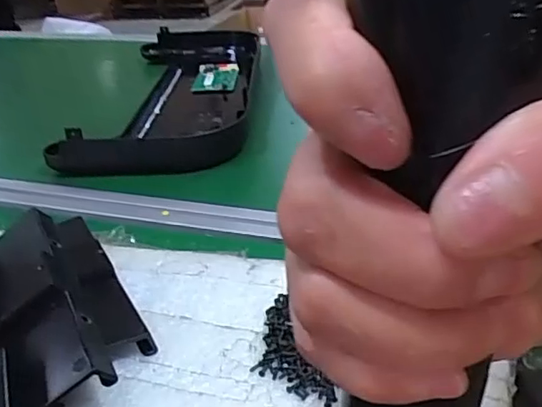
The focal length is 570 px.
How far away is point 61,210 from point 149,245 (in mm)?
114

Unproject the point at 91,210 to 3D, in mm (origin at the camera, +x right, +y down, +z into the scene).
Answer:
(-163, 6, 517)

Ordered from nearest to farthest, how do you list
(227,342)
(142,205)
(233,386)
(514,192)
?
(514,192), (233,386), (227,342), (142,205)

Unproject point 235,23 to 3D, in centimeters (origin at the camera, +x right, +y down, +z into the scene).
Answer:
(-17.5, -89.0, 281.2)

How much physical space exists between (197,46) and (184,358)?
0.723 metres

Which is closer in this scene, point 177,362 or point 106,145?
point 177,362

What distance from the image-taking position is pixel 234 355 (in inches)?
13.30

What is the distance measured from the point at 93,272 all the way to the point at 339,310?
286 millimetres

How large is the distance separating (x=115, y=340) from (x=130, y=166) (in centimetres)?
28.4

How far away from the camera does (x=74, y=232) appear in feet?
1.389

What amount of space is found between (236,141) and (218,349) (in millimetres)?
291

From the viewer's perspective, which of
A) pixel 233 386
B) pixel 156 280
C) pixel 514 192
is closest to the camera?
pixel 514 192

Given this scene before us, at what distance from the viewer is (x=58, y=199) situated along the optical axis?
53.4cm

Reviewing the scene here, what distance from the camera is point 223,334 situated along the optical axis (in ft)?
1.165

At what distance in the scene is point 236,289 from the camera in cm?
39.3

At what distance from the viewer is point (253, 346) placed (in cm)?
34.4

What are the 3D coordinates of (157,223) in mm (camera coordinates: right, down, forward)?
(-98, 17, 491)

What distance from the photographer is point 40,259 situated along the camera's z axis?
341 mm

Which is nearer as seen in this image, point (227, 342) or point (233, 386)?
point (233, 386)

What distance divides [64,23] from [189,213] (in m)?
1.189

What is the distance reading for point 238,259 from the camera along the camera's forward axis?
1.394 ft

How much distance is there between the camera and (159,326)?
361 mm

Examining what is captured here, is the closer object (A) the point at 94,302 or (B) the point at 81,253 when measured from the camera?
(A) the point at 94,302
